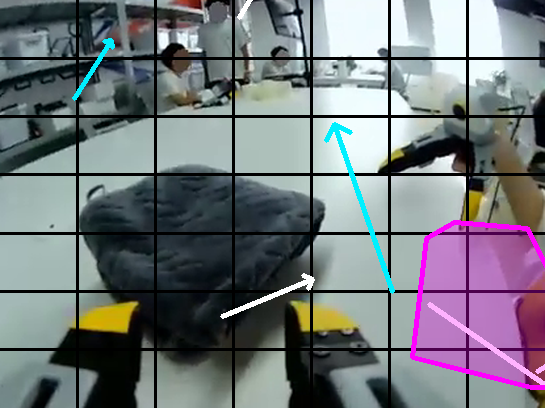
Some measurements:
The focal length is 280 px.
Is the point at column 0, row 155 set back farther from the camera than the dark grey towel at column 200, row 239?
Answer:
Yes.
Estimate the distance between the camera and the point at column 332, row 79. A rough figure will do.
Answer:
146 inches.
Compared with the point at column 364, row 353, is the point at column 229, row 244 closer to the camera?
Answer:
No.
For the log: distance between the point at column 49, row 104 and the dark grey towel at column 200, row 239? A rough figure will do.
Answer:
103 inches.
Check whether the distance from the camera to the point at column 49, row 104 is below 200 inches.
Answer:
Yes.
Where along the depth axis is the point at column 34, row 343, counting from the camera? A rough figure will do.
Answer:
6 inches.
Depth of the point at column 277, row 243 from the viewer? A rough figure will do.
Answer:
8 inches.
